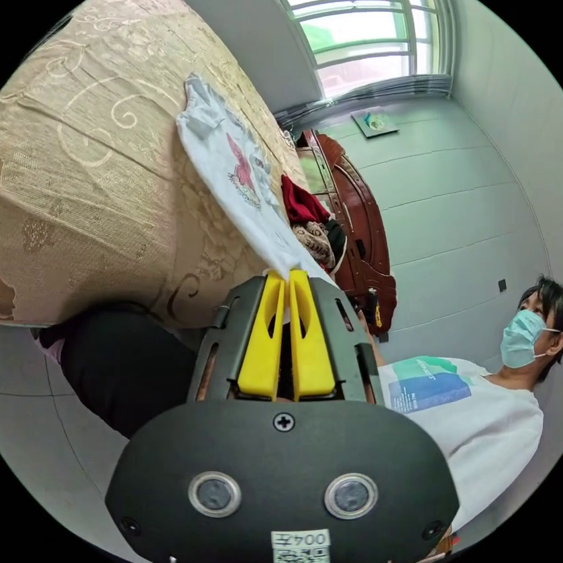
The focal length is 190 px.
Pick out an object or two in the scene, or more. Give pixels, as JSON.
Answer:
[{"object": "bed", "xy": [79, 169]}]

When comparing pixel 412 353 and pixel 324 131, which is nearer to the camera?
pixel 412 353

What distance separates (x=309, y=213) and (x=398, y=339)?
4.111 feet

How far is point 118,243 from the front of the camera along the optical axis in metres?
0.163

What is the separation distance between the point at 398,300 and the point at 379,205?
0.868 metres

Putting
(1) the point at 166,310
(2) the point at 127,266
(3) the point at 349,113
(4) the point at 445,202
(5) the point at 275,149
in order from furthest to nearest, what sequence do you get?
1. (3) the point at 349,113
2. (4) the point at 445,202
3. (5) the point at 275,149
4. (1) the point at 166,310
5. (2) the point at 127,266

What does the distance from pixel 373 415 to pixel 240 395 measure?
0.047 meters

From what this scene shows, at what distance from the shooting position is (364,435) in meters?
0.042

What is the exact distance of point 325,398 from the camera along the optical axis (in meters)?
0.062

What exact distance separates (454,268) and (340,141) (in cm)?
178.3

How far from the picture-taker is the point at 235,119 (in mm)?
488

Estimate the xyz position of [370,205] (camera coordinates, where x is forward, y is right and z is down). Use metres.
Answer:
(1.498, 0.790, -0.679)

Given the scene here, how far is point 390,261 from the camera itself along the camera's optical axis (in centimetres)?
144.5

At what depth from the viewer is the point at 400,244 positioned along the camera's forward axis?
1.422m

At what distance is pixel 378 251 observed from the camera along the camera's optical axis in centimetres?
142.1

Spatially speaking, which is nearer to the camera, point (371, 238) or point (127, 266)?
point (127, 266)

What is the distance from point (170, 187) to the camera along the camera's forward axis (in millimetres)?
246

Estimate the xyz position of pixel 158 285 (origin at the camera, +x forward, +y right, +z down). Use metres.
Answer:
(0.226, -0.166, 0.006)
